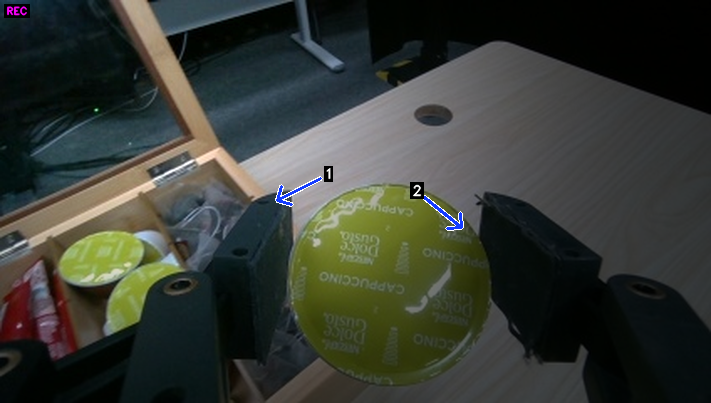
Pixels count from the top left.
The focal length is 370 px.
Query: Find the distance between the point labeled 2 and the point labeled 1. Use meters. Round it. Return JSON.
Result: {"estimate_m": 0.05}
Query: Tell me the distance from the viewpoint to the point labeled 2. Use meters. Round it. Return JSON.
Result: {"estimate_m": 0.09}
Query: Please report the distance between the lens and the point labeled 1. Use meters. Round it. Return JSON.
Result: {"estimate_m": 0.09}
